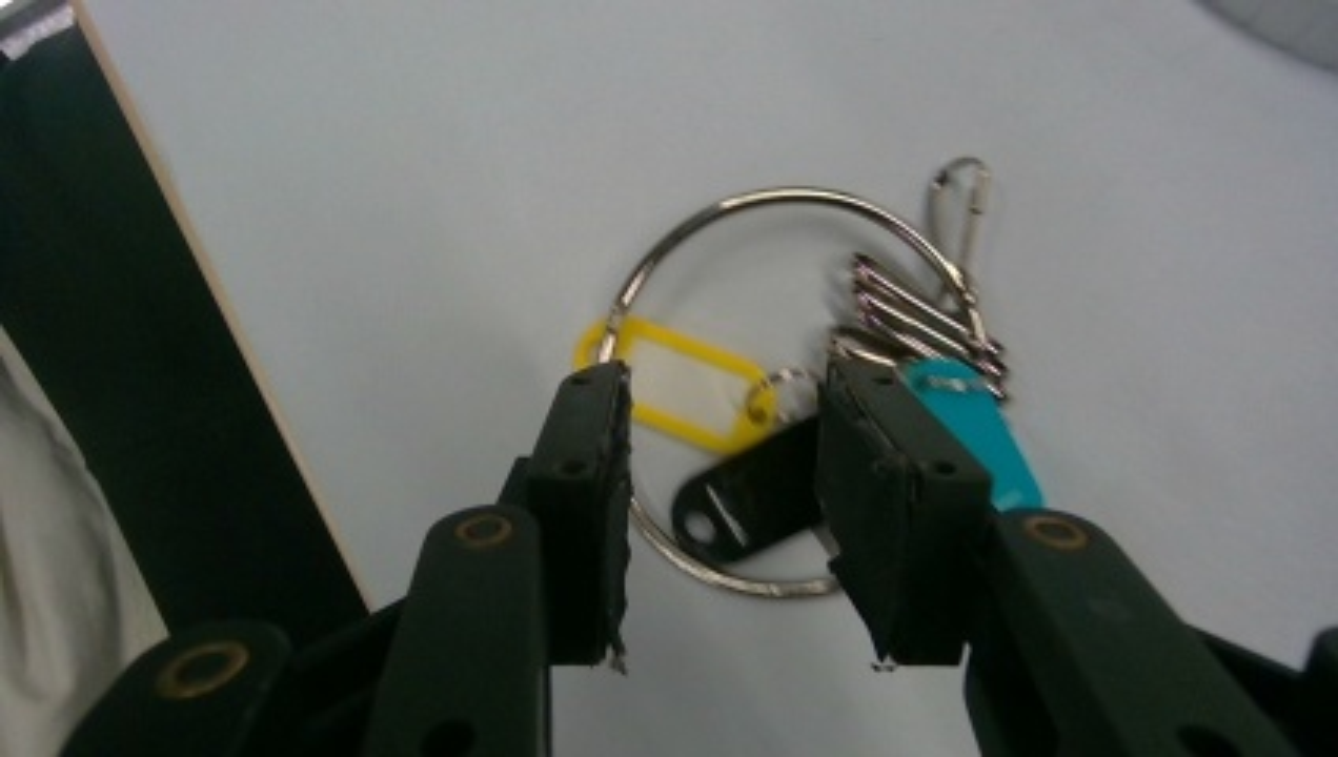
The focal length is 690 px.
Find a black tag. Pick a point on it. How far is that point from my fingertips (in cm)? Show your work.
Where the fingertips would meet: at (722, 417), depth ≈ 11.2 cm
Black tag: at (752, 499), depth ≈ 14.6 cm
Forward = object depth − fingertip depth = 14.6 − 11.2 = 3.4 cm
Right of the fingertips ≈ 0.9 cm
Down from the fingertips ≈ 1.9 cm
Straight-line distance = √(forward² + right² + down²) = √(3.4² + 0.9² + 1.9²) = 4.0 cm
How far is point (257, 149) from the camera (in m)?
0.18
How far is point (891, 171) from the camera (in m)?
0.16
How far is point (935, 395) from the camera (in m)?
0.14
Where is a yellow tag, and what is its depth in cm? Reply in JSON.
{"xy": [680, 380], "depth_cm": 15.9}
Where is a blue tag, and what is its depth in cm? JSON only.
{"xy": [989, 433], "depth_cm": 13.7}
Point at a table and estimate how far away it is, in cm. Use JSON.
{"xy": [392, 190], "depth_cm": 17.4}
